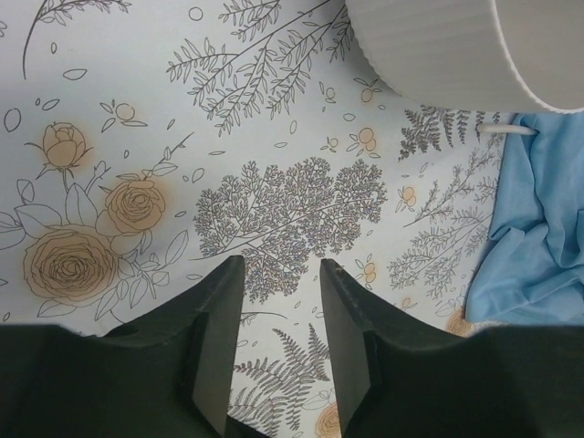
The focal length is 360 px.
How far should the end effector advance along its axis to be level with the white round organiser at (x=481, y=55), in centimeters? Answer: ~5.1 cm
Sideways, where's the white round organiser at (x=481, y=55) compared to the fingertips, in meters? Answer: right: 0.074 m
